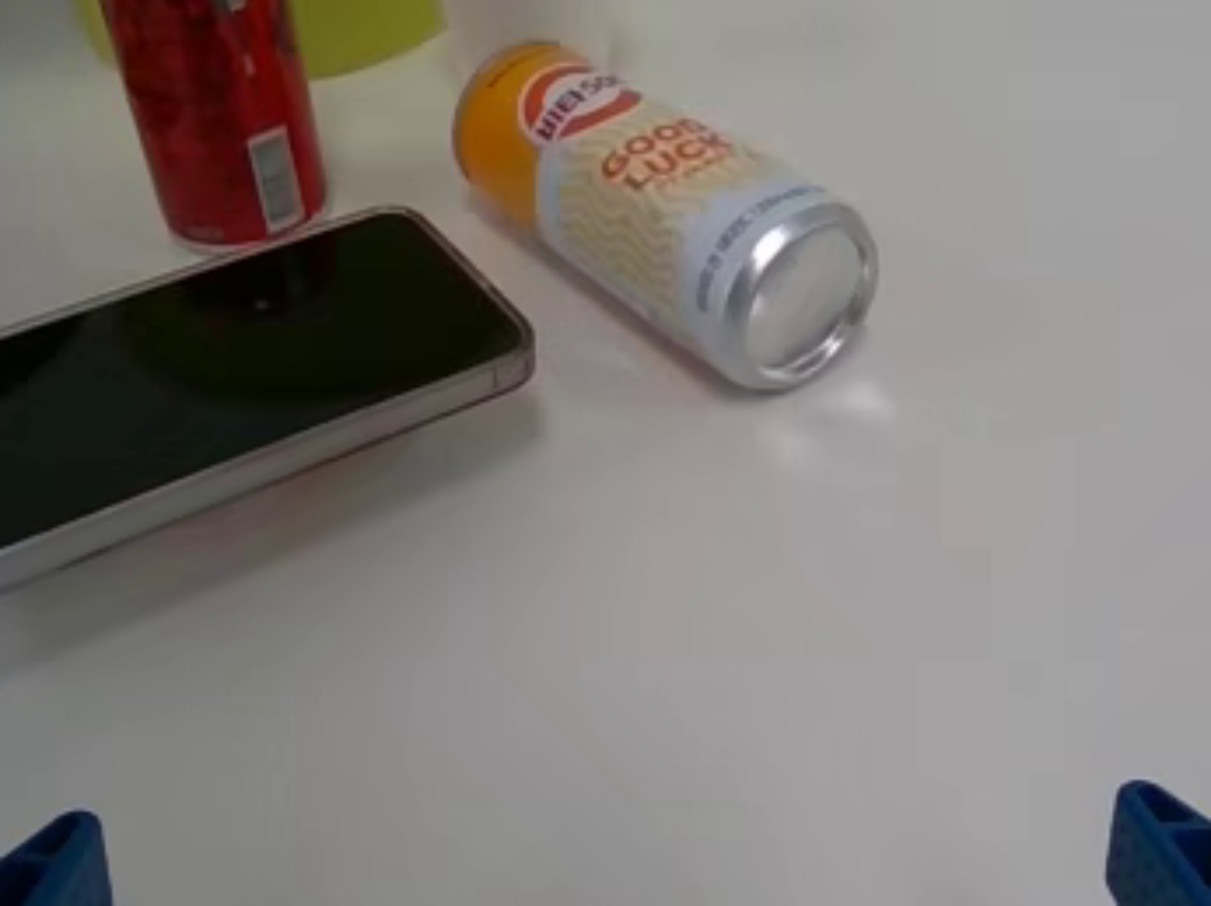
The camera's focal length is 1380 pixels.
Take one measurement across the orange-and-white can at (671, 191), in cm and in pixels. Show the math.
Real span ≈ 5.1 cm
Edges: (604, 288), (714, 130)
Span in the image = √((714 - 604)² + (288 - 130)²) = 193 px
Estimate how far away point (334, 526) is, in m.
0.33
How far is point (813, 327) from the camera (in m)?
0.35
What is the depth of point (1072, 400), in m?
0.35
